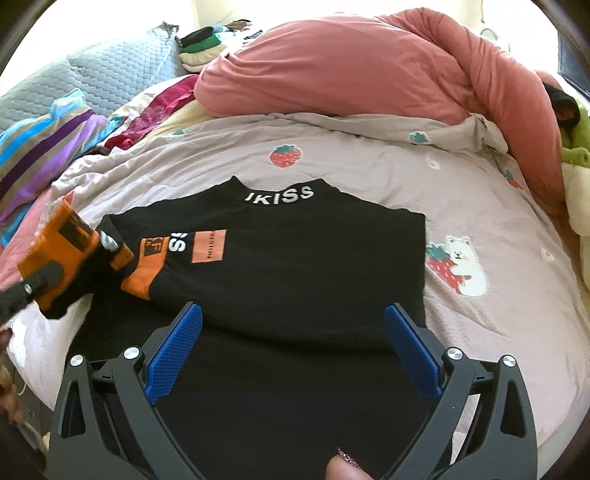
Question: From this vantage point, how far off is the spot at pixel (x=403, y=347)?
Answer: 8.7 cm

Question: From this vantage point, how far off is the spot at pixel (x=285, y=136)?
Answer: 43.1 cm

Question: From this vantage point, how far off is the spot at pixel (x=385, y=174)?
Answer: 33.1 cm

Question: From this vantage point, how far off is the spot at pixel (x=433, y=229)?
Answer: 25.5 cm

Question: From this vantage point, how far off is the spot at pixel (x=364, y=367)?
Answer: 16.5 cm

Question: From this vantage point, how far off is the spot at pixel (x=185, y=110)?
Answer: 66.5 cm

